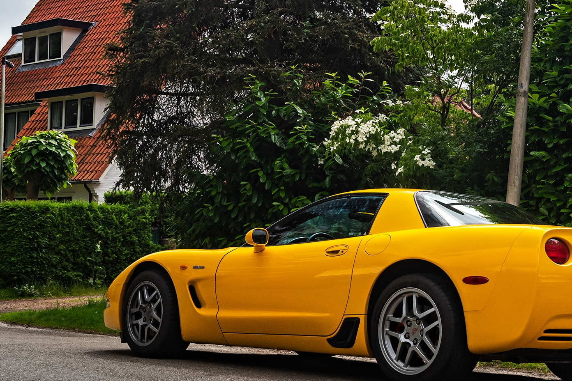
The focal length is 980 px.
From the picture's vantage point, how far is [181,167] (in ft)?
77.1

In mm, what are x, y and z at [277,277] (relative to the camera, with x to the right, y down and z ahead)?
(-59, 654, 7436)

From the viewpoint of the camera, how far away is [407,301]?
6456 millimetres

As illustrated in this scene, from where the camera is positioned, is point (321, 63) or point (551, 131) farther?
point (321, 63)

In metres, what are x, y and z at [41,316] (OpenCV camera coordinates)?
(-3.42, 1.76, 14.03)

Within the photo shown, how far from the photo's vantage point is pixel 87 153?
3579cm

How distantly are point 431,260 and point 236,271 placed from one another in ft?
6.50

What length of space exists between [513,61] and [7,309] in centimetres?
915

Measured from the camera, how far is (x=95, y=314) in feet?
44.3

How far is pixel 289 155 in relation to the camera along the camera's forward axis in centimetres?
1265

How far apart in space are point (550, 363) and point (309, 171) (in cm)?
540

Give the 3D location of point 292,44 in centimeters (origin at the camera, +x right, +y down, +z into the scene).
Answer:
(15, -349, 2334)

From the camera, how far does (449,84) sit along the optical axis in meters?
13.6

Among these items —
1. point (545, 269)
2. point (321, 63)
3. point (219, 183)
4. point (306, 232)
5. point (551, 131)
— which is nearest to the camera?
point (545, 269)

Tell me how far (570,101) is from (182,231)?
218 inches

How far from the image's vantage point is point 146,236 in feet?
76.7

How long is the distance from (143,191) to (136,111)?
215 cm

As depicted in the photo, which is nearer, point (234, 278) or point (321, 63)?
point (234, 278)

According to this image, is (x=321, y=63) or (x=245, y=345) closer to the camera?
(x=245, y=345)

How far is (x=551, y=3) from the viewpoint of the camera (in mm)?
11885

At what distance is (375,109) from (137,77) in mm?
10375

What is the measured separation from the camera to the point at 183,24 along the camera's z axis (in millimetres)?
24172

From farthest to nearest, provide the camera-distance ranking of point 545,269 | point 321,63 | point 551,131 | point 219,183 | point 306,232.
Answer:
point 321,63 → point 219,183 → point 551,131 → point 306,232 → point 545,269
